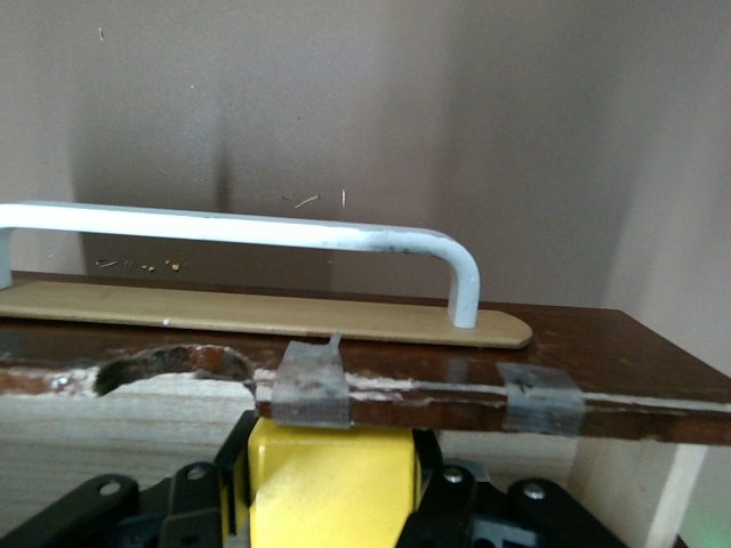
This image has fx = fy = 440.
Prompt: please estimate depth for the yellow block @ <331, 486>
Response: Roughly 134 mm.

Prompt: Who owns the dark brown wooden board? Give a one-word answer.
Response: Unknown

Prompt: Is the spot at pixel <319, 467> further away from the camera than the spot at pixel <123, 411>?
Response: No.

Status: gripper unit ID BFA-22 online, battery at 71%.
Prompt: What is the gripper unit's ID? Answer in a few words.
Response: BFA-22

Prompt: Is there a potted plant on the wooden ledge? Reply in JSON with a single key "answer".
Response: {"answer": "no"}

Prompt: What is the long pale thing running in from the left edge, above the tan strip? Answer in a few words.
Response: A bar-shaped handle

